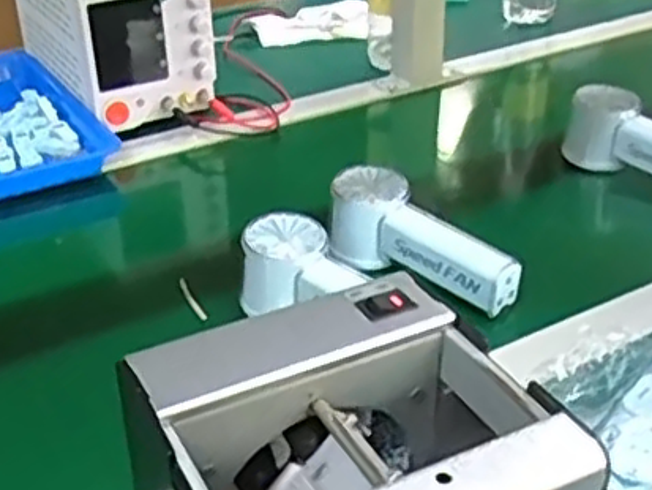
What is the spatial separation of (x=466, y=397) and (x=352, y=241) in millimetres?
337

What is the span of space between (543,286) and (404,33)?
0.484m

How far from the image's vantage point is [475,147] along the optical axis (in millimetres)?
1350

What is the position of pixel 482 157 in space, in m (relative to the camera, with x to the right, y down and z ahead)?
(0.215, -0.121, 1.302)

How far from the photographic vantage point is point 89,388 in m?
1.009

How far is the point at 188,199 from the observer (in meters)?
0.998

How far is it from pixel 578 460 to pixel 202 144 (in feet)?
2.262

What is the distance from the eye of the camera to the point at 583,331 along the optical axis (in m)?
0.553

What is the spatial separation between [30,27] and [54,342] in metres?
0.357

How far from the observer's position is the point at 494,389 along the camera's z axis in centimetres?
33.7

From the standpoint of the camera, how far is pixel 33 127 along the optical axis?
924 mm

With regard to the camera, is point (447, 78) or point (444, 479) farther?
point (447, 78)

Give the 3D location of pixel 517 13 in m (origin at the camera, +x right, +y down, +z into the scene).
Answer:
(0.250, -0.304, 1.244)

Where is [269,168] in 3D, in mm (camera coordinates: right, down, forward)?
(-60, -81, 997)

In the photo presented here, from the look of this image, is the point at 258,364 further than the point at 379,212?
No

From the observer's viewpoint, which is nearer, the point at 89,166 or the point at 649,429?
the point at 649,429

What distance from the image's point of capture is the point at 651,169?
0.791 metres

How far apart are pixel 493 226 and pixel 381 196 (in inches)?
26.53

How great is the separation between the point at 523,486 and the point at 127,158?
0.701 m

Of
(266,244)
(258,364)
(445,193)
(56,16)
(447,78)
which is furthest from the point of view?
(445,193)

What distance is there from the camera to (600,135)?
0.826 m

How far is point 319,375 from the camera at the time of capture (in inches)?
13.38

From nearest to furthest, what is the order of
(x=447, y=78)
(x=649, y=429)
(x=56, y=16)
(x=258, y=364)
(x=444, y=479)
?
(x=444, y=479), (x=258, y=364), (x=649, y=429), (x=56, y=16), (x=447, y=78)
